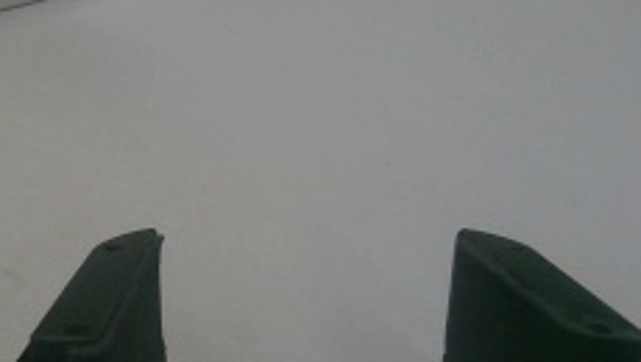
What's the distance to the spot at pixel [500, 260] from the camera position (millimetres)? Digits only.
92

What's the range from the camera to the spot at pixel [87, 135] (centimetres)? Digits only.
21.9

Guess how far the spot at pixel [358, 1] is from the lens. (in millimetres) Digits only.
328

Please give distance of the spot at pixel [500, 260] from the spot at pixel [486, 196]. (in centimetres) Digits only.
13.4

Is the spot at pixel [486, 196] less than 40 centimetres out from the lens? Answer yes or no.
Yes.

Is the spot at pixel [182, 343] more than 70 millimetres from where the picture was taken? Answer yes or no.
Yes.

